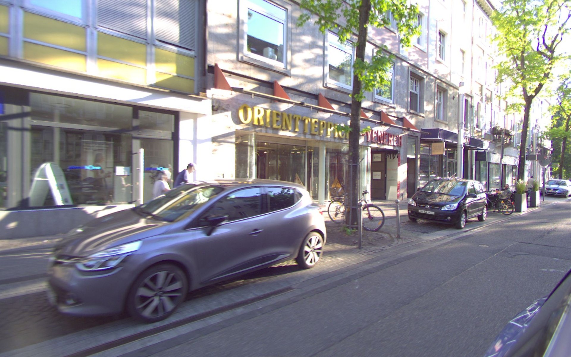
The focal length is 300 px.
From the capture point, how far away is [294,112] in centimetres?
1112

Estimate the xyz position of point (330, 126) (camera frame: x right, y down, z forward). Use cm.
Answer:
(205, -197, 1241)

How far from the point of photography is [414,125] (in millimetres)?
16713

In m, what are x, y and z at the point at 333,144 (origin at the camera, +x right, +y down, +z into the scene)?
(2.45, -1.40, 13.99)

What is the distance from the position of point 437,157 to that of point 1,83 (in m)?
22.2

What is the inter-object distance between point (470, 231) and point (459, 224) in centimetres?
75

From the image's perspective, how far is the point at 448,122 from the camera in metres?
20.4

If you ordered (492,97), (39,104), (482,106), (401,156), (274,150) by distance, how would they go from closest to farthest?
(39,104)
(401,156)
(274,150)
(482,106)
(492,97)

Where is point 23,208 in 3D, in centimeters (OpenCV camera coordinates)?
(-548, 67, 627)

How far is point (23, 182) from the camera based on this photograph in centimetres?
627

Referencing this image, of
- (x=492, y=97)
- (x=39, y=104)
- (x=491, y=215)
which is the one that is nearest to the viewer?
(x=39, y=104)

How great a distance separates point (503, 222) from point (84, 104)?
44.4 ft

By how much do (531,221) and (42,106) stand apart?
15939 millimetres

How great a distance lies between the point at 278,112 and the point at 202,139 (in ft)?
10.2

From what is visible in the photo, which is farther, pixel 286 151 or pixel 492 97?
pixel 492 97

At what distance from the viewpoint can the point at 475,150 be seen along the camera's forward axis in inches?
933

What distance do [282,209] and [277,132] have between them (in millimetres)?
6412

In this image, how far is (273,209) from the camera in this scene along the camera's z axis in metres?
4.43

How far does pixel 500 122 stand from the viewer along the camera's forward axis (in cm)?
2894

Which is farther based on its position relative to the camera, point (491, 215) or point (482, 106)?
point (482, 106)

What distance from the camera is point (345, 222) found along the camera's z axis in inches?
294

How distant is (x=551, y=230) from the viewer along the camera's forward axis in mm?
8444

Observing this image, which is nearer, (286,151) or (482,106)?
(286,151)
